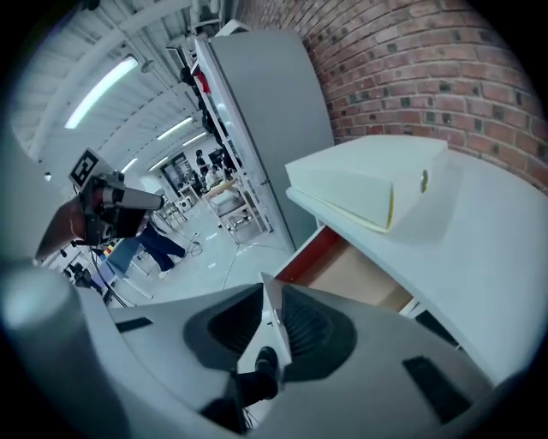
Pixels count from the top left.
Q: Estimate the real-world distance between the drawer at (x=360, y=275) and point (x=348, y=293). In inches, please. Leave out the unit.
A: 2.4
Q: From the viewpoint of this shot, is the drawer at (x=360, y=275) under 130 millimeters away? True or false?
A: false
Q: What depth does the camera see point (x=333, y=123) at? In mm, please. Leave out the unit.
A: 692
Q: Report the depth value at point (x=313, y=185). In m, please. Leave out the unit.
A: 0.225
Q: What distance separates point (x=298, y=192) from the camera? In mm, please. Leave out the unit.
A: 281
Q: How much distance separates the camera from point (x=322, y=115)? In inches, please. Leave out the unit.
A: 23.7
